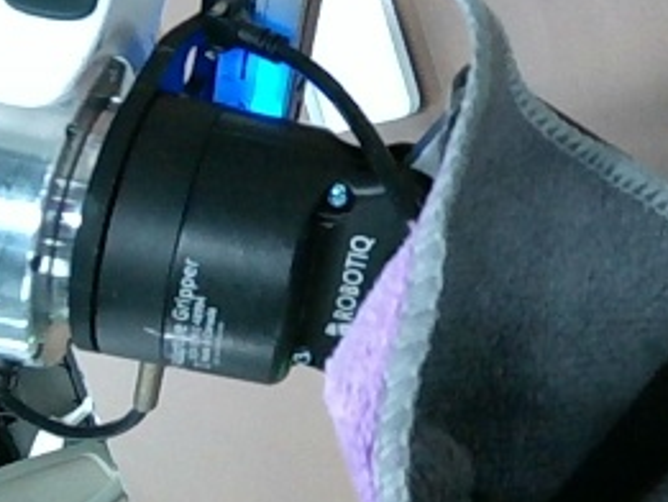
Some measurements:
**Question:** Of the spot at (446, 70) and the spot at (1, 259), which one is farther from the camera?
**Answer:** The spot at (446, 70)

**Question:** Let me know the depth of the spot at (34, 257).
**Answer:** Approx. 25.6 cm

**Question:** What is the distance between the camera and the spot at (93, 147)?
**Answer:** Approx. 26.1 cm

**Question:** What's the range from the camera to the spot at (14, 90)?
**Answer:** Approx. 26.1 cm

**Question:** Is it more than 55 cm from the camera to the spot at (49, 231)?
**Answer:** Nope

**Question:** Tell me the distance between the camera and the spot at (239, 265).
**Answer:** Approx. 25.7 cm

